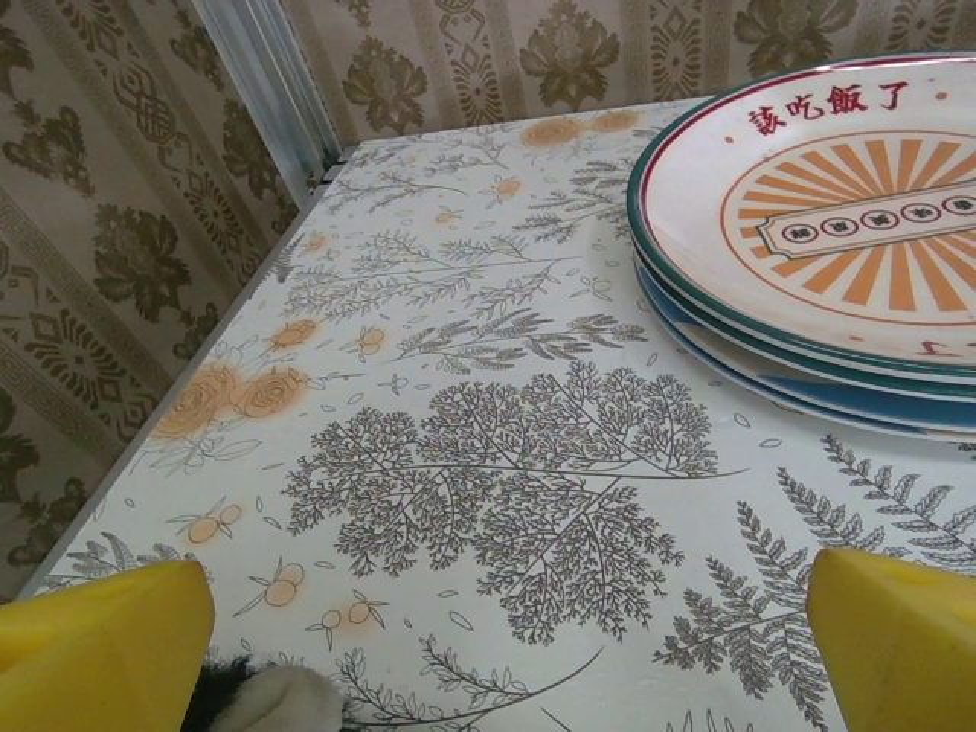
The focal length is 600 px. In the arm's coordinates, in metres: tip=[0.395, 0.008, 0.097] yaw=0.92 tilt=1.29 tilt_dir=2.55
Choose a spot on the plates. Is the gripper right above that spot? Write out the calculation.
Plates: at (831, 199)
Spot straight below the gripper: below the image
Gap right in the image ≈ 0.126 m
Gap up in the image ≈ 0.174 m
Image right, in the arm's axes = (cos(yaw), sin(yaw)) = (cos(0.92), sin(0.92)) = (0.606, 0.796)
Image up, in the arm's axes = (-sin(yaw), cos(yaw)) = (-0.796, 0.606)
Move = gap right · image right + gap up · image up = 0.126 · (0.606, 0.796) + 0.174 · (-0.796, 0.606) = (-0.062, 0.206) m
Target = tip + move = (0.395, 0.008) + (-0.062, 0.206) = (0.333, 0.214) m
Distance to move = √((-0.062)² + 0.206²) = 0.215 m
Lined up (within 0.02 m)? 0.215 ≥ 0.02, so no
